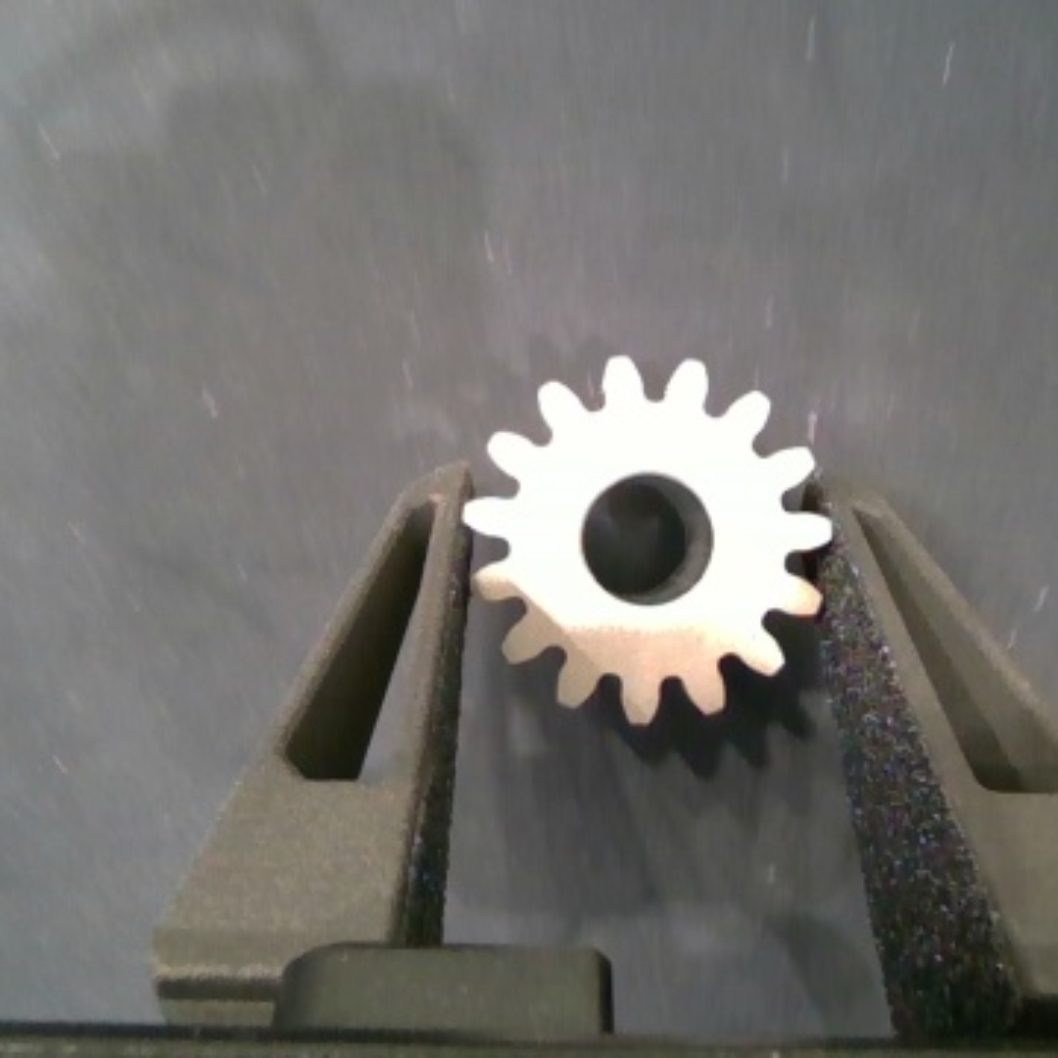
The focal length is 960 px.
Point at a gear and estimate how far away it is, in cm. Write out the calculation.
Location: (662, 456)
Opposite edges: (602, 410), (714, 710)
Size in pixels = √((714 - 602)² + (710 - 410)²) = 320 px
Real size ≈ 3.7 cm
Depth = focal length × real size / size in pixels = 960 × 3.7 / 320 = 11.1 cm
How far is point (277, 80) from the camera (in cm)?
13.8
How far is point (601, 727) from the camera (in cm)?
13.7
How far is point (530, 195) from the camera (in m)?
0.138
